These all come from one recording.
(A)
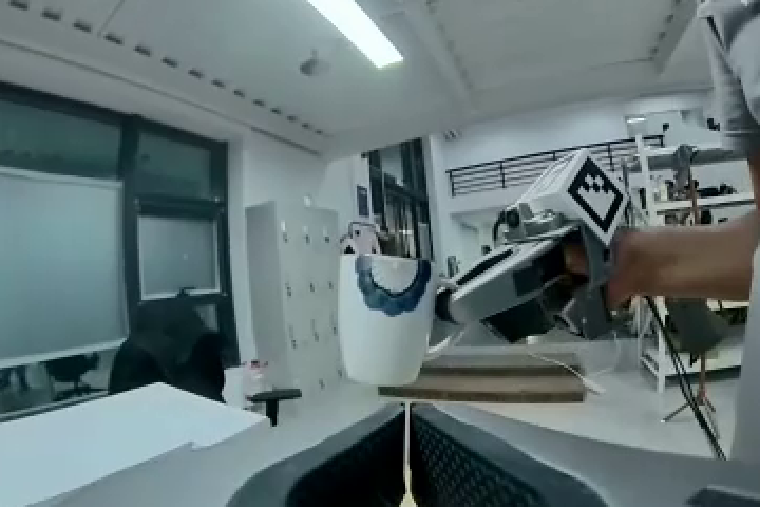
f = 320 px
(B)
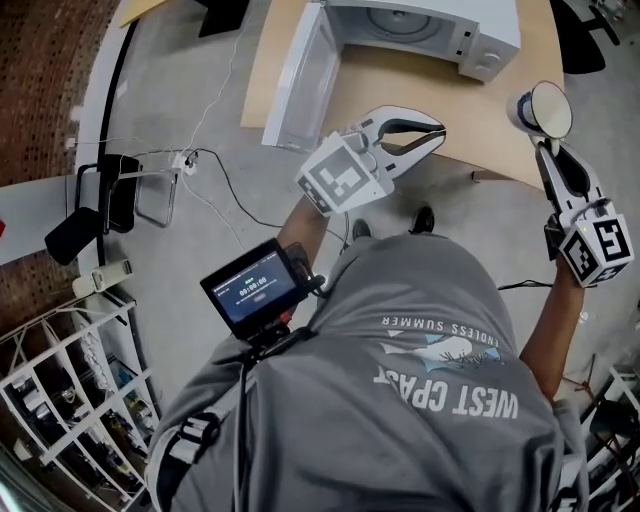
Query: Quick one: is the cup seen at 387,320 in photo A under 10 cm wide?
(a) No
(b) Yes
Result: b
